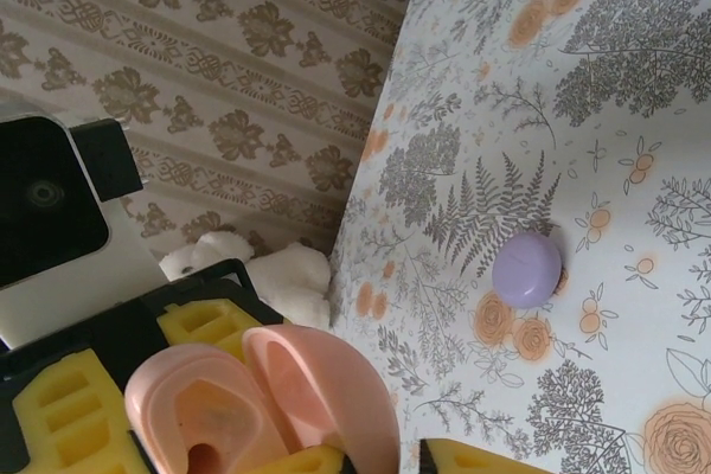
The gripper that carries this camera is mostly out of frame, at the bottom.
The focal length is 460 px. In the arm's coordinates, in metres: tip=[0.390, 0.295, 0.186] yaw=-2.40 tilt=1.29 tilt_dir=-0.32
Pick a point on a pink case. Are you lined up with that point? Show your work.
Pink case: pixel (211, 417)
Where the gripper would land if it went straight down: (388, 460)
Offset right in the picture ≈ -0.006 m
Offset up in the picture ≈ 0.005 m
Picture right, in the arm's axes = (cos(yaw), sin(yaw)) = (cos(-2.40), sin(-2.40)) = (-0.737, -0.675)
Picture up, in the arm's axes = (-sin(yaw), cos(yaw)) = (0.675, -0.737)
Move = offset right × picture right + offset up × picture up = -0.006 × (-0.737, -0.675) + 0.005 × (0.675, -0.737) = (0.008, 0.000) m
Goal = tip + move = (0.390, 0.295) + (0.008, 0.000) = (0.398, 0.295) m
Distance to move = √(0.008² + 0.000²) = 0.008 m
Lined up (within 0.02 m)? 0.008 < 0.02, so yes
